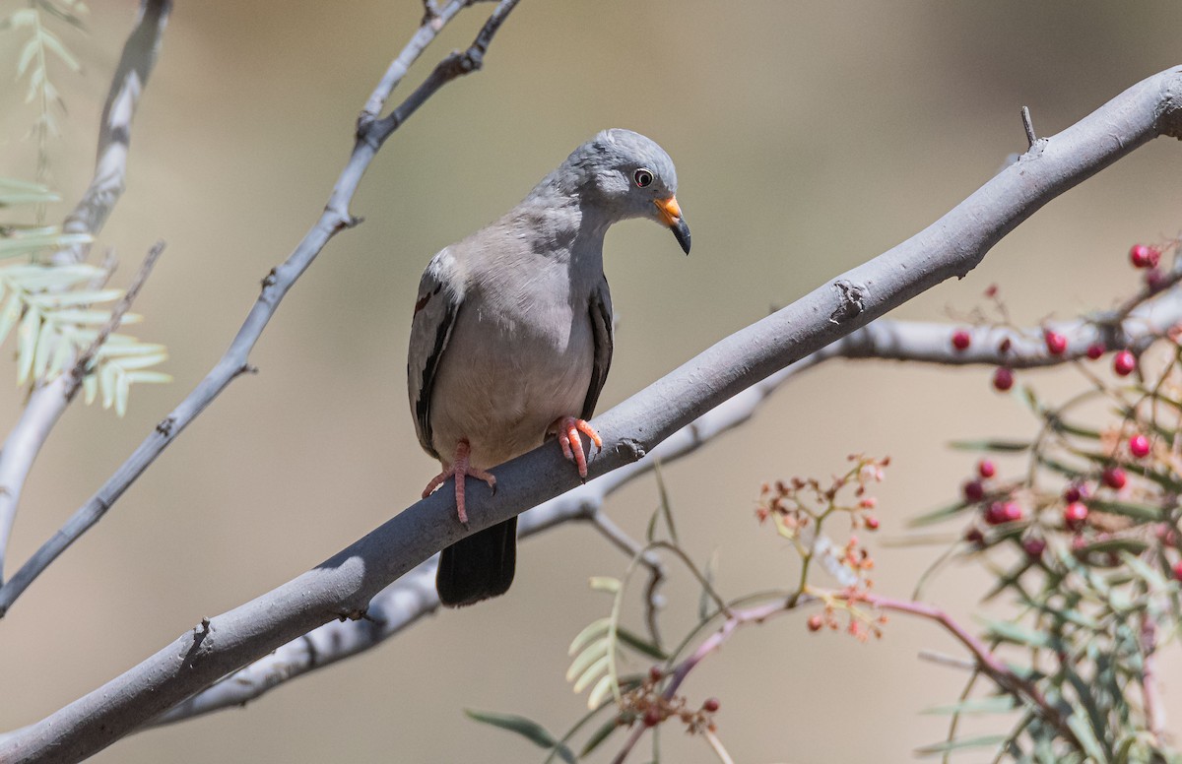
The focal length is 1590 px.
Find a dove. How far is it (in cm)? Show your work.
Position in the image: (527, 335)
Opposite edges: (438, 593), (613, 129)
Apparent span = √((613 − 438)² + (593 − 129)²) = 496 px
True span ≈ 15.0 cm
Depth = focal length × true span ÷ apparent span = 1590 × 15.0 ÷ 496 = 48.1 cm
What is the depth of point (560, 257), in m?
0.478
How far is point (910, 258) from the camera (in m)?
0.378
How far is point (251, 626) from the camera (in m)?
0.378
